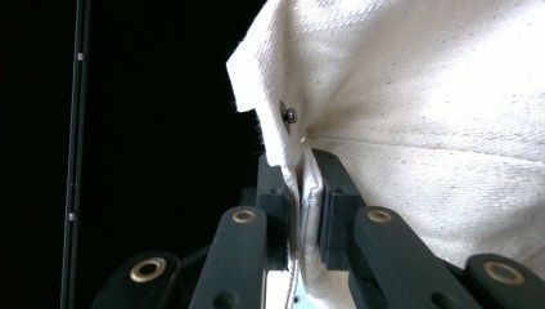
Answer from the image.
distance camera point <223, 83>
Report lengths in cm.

About 118.0 cm.

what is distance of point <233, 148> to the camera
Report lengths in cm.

About 124.6 cm.

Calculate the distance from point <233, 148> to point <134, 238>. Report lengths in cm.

About 52.7 cm.

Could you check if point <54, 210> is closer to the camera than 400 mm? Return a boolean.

False

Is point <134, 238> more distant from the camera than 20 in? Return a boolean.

True

